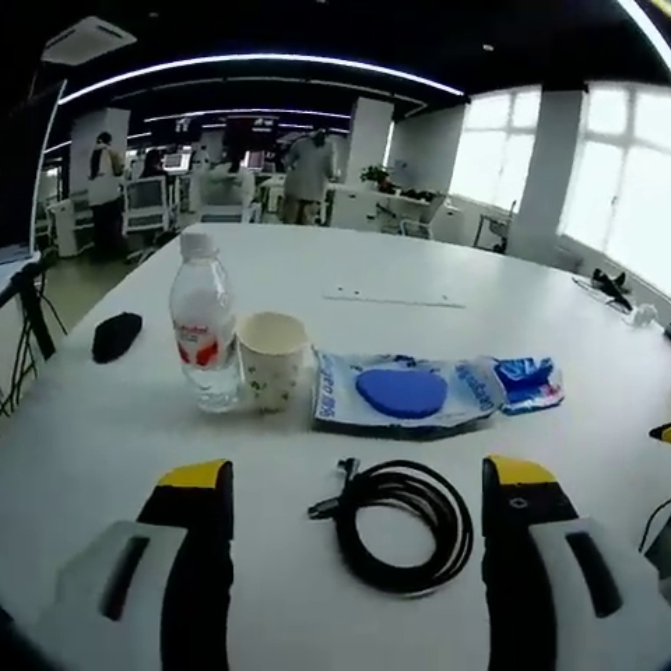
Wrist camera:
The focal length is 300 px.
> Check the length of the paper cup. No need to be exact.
approx. 10 cm
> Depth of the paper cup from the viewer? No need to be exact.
approx. 27 cm
